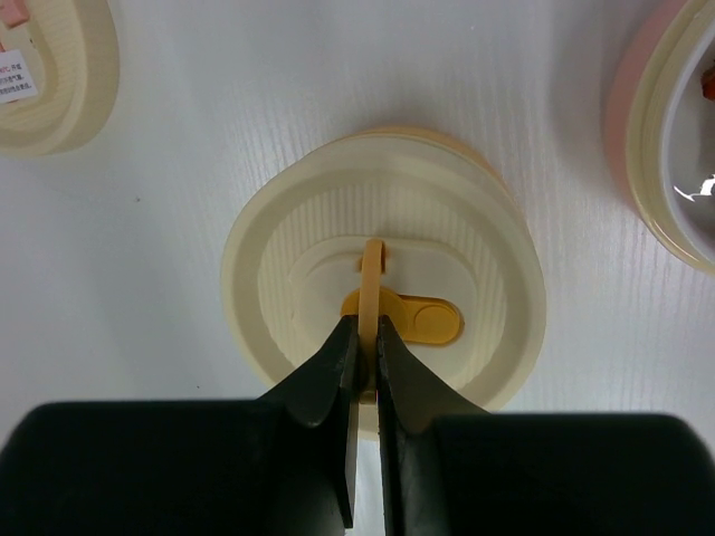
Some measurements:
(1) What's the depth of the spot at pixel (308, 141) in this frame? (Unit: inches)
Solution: 8
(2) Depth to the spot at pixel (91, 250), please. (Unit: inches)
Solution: 10
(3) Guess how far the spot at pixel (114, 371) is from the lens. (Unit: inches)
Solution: 12
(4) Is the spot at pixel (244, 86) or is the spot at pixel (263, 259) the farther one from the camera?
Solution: spot at pixel (244, 86)
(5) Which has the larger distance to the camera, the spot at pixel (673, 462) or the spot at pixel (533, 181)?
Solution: spot at pixel (533, 181)
